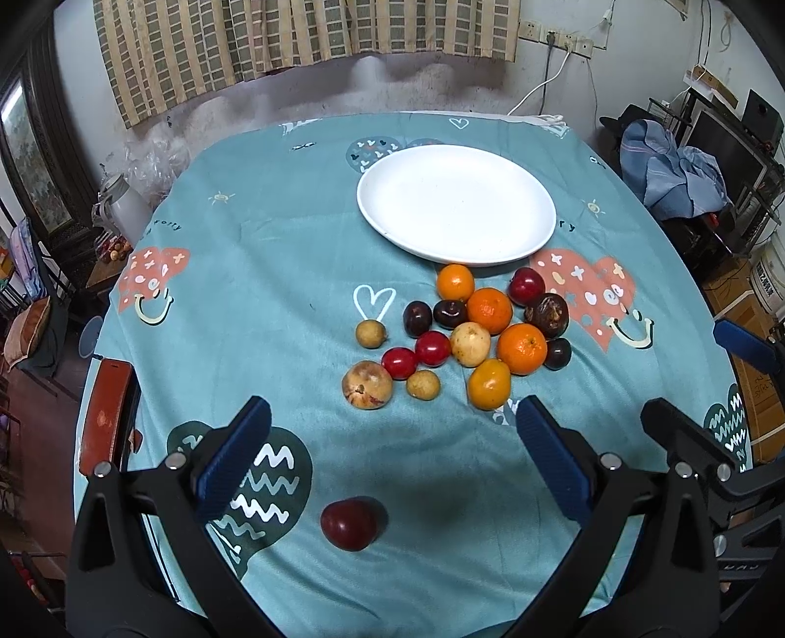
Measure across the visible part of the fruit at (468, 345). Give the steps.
Actual size ≈ 3.5 cm
Edges: (455, 358), (485, 329)
Size in the image = √((485 − 455)² + (358 − 329)²) = 42 px
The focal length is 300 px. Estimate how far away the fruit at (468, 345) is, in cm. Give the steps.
Depth = focal length × actual size / size in the image = 300 × 3.5 / 42 = 25.0 cm
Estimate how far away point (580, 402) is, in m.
0.235
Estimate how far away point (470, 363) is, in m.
0.249
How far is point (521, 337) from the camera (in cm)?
23.8
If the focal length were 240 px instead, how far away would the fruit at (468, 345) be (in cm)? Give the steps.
Depth = focal length × actual size / size in the image = 240 × 3.5 / 42 = 20.0 cm
